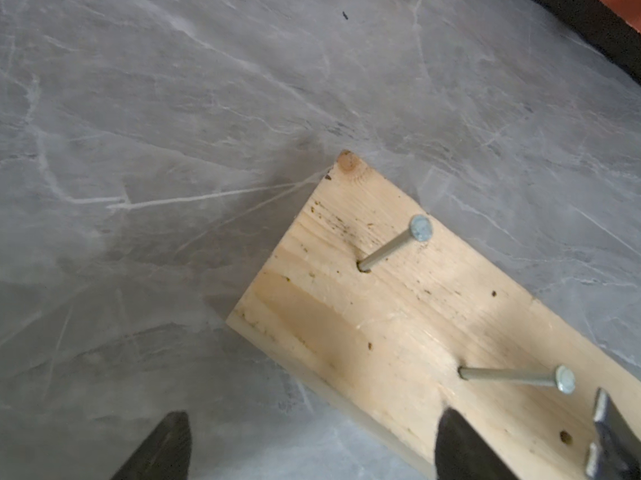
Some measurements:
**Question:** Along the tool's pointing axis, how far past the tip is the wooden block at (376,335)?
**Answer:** Close to 43 millimeters.

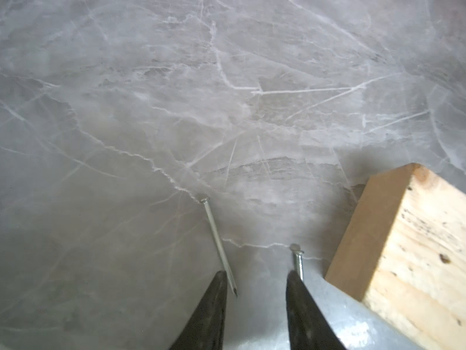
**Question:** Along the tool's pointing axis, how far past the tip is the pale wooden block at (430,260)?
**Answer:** Close to 7 millimeters.

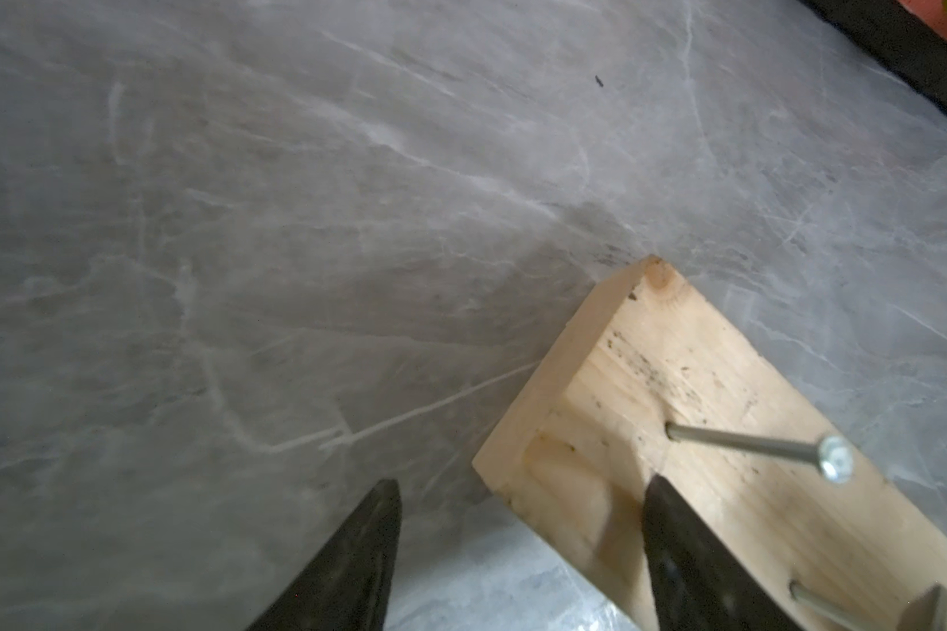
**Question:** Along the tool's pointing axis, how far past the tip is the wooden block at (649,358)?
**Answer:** Close to 24 millimeters.

